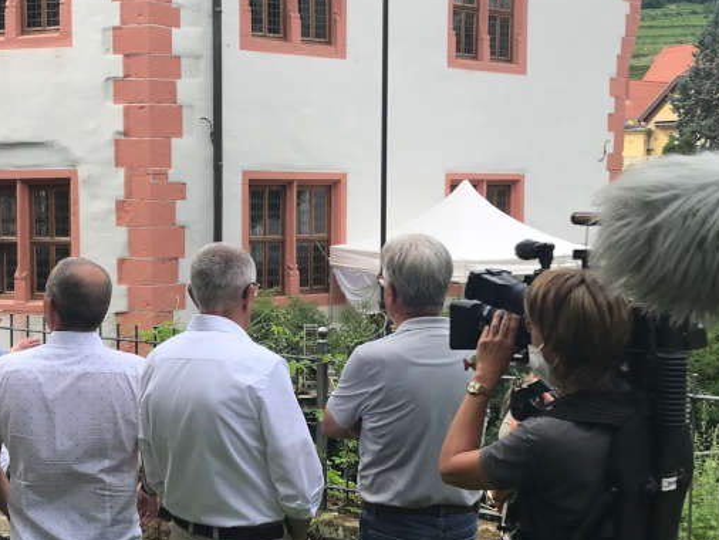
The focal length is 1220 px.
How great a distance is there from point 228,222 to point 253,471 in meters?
11.3

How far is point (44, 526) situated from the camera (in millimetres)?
3910

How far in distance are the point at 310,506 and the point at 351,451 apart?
9.73 ft

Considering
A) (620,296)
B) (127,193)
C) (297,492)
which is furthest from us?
(127,193)

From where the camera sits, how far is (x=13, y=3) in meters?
14.6

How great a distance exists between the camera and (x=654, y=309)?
88.9 inches

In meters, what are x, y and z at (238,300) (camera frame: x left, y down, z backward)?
(0.39, 0.10, -3.90)

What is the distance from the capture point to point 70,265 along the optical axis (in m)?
4.03

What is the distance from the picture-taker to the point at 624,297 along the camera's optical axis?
101 inches

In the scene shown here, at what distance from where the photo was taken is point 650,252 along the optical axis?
7.15 ft

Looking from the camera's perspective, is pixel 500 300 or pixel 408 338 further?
pixel 408 338

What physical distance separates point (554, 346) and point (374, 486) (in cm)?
132

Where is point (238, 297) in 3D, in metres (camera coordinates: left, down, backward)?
(0.39, 0.09, -3.91)

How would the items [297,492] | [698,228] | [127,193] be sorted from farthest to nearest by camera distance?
[127,193] → [297,492] → [698,228]

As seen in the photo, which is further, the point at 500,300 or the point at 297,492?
the point at 297,492

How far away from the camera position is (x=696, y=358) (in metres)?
12.7

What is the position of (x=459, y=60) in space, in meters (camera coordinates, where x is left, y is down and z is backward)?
(-1.41, -2.97, -17.54)

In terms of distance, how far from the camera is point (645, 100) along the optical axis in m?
79.8

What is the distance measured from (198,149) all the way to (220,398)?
11.1 metres

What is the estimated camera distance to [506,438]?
2.91 metres

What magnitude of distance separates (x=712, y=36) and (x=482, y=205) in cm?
3768

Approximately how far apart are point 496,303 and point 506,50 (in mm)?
15782

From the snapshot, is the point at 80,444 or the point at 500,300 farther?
the point at 80,444
